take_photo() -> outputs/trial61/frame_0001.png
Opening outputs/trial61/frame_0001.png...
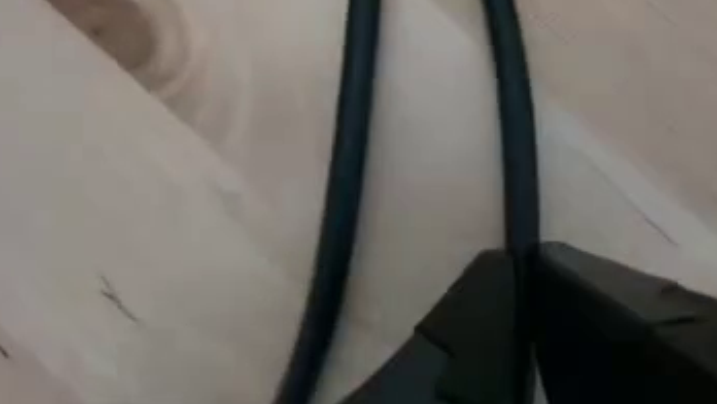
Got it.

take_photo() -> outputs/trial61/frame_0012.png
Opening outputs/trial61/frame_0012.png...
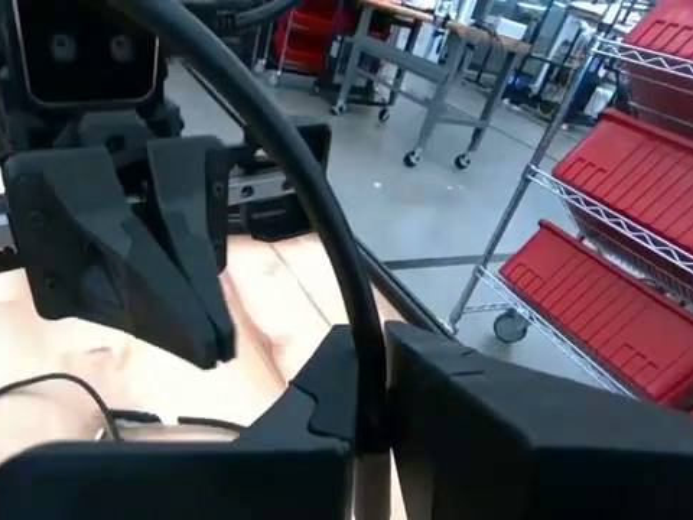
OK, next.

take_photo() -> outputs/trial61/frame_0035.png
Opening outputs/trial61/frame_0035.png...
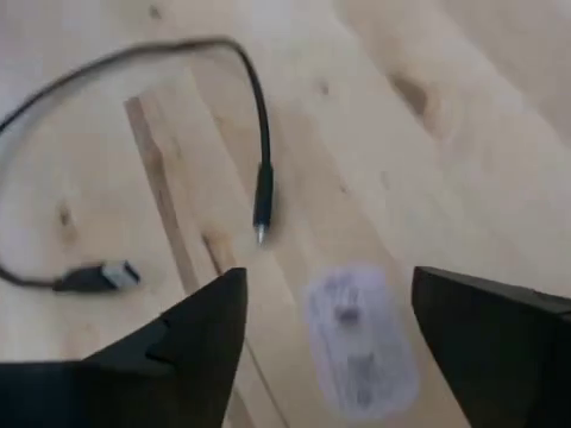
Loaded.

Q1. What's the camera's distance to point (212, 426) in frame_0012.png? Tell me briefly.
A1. About 13.9 inches from the camera.

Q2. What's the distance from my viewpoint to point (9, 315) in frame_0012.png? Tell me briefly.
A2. Point (9, 315) in frame_0012.png sits about 15.0 inches away.

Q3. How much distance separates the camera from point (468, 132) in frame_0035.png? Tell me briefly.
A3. Maybe 6.7 inches.

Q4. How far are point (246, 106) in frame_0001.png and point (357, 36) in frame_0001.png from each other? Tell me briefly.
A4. It's about 0.8 inches.

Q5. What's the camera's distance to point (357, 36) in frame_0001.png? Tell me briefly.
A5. Maybe 4.0 inches.

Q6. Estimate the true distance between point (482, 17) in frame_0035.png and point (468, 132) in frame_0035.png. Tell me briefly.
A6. approx 2.6 inches

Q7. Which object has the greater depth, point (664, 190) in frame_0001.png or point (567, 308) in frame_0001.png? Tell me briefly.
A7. Point (664, 190) in frame_0001.png is farther.

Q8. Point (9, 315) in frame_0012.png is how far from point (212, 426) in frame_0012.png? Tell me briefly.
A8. Straight line: 8.2 inches.

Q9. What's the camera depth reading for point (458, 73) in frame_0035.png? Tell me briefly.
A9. Roughly 7.1 inches from the viewpoint.

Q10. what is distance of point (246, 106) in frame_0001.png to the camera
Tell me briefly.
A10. Around 4.2 inches.

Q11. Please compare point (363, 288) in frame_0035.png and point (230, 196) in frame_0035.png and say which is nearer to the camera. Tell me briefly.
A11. point (363, 288) in frame_0035.png

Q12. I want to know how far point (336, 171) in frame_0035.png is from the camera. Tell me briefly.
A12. Around 7.0 inches.

